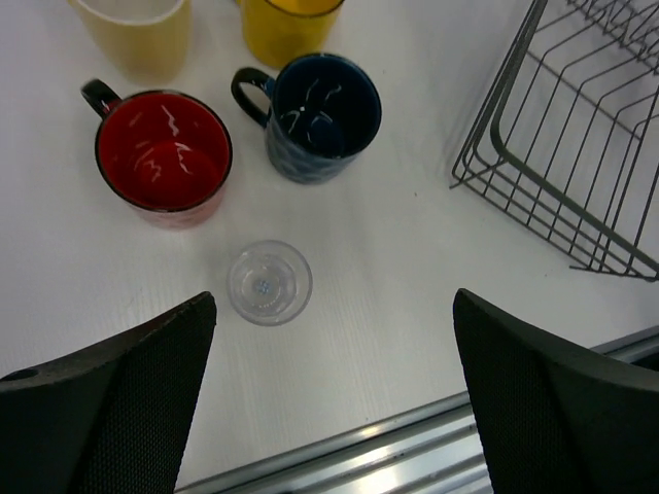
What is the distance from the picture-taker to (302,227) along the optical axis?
38.1 cm

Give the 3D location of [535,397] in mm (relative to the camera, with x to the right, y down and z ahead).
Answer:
(43, 32, 86)

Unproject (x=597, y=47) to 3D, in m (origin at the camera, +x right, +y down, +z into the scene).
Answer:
(0.337, -0.259, 0.512)

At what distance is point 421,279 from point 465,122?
18.6 cm

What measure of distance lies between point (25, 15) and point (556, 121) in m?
0.544

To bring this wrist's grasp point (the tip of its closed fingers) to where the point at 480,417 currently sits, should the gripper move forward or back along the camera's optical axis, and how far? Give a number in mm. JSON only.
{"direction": "back", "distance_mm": 29}

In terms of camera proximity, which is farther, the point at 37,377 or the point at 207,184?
the point at 207,184

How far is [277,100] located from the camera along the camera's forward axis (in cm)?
31.2

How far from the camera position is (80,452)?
0.072m

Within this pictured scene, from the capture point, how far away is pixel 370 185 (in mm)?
406

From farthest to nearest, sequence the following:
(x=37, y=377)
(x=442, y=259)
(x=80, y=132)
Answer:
1. (x=442, y=259)
2. (x=80, y=132)
3. (x=37, y=377)

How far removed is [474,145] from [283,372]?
0.892 ft

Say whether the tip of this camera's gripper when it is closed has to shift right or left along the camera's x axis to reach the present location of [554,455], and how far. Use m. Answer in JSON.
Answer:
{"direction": "right", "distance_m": 0.045}

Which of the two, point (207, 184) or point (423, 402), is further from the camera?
point (423, 402)

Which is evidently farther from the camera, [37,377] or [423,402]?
[423,402]

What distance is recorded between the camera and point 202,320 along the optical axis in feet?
0.441

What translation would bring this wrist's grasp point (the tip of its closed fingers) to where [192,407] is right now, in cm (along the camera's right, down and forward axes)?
(-4.3, 3.1, -2.4)

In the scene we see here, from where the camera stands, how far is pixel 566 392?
0.245ft

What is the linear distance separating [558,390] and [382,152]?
0.361 metres

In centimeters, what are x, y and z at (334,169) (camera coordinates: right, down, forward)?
(-0.1, -6.7, 33.8)

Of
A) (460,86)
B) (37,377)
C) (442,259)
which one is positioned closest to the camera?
(37,377)

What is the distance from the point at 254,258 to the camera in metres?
0.364

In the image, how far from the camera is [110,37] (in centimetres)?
28.0

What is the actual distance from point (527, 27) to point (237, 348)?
387mm

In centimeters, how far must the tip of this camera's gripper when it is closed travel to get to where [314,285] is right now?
22.8

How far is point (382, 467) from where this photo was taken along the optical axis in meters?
0.368

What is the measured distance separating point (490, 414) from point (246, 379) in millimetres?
273
